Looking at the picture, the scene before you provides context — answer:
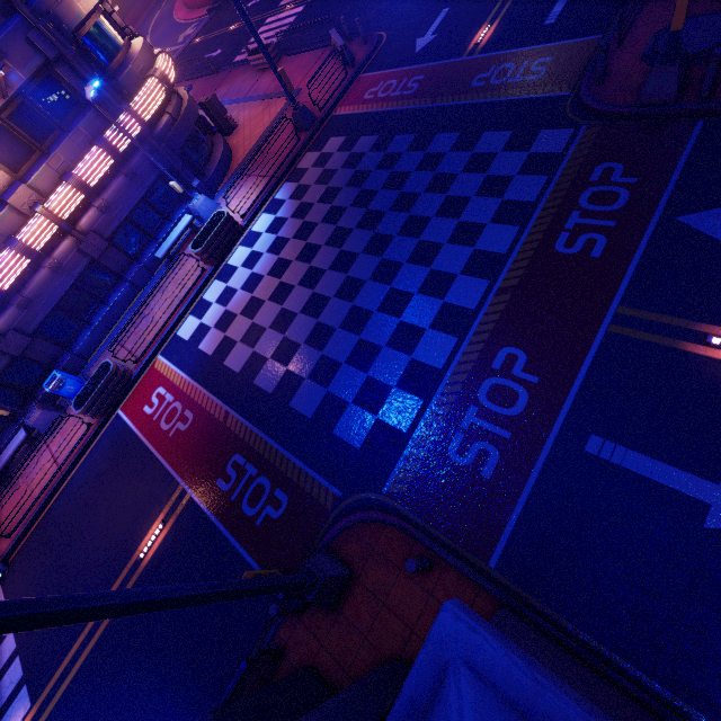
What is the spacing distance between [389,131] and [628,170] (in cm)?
890

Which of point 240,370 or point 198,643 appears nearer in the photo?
point 198,643

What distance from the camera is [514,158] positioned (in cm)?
1096

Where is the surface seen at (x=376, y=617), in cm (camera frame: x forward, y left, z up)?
(711, -32, -508)

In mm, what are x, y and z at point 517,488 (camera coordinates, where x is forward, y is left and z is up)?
(7188, -3133, -2549)

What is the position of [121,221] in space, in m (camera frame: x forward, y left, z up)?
(15.89, 10.55, 6.13)

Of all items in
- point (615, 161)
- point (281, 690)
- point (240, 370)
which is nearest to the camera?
point (281, 690)

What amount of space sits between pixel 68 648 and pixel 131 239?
1567cm

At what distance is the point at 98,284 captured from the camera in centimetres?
1664

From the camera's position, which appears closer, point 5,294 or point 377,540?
point 377,540

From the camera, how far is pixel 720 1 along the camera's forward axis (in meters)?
9.89

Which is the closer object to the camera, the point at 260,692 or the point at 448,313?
the point at 260,692

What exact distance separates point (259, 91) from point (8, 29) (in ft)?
41.4

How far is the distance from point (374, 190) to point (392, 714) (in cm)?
1371

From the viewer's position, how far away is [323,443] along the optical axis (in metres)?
9.56

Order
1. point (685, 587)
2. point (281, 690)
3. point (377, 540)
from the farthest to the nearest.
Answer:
1. point (377, 540)
2. point (281, 690)
3. point (685, 587)

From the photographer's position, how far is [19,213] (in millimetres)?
13453

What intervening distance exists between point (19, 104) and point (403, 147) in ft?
46.0

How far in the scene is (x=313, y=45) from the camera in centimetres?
2178

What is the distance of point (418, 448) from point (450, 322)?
339cm

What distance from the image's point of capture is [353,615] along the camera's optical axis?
7.31 m

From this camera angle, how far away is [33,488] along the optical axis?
1419 cm

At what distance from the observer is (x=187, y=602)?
4.70m
